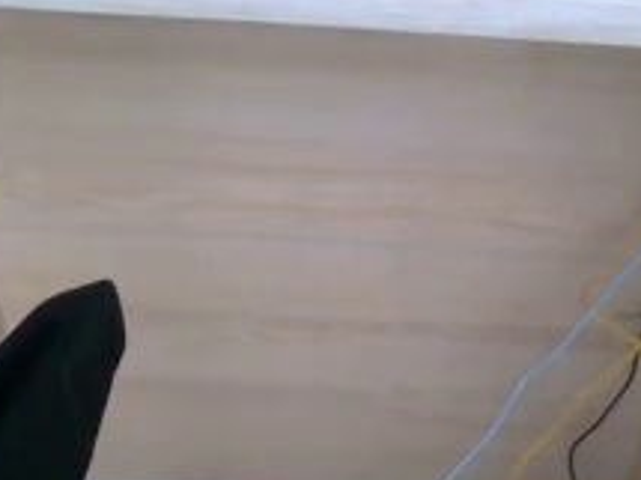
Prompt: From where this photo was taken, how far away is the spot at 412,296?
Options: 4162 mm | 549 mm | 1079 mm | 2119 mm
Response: 1079 mm

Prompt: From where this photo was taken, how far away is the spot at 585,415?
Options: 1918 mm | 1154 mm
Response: 1154 mm

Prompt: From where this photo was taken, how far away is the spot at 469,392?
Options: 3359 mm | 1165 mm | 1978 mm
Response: 1165 mm

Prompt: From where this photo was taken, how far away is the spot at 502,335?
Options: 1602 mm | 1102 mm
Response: 1102 mm

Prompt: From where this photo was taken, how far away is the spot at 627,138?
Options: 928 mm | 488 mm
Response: 928 mm

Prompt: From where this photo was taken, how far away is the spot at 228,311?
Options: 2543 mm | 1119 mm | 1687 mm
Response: 1119 mm

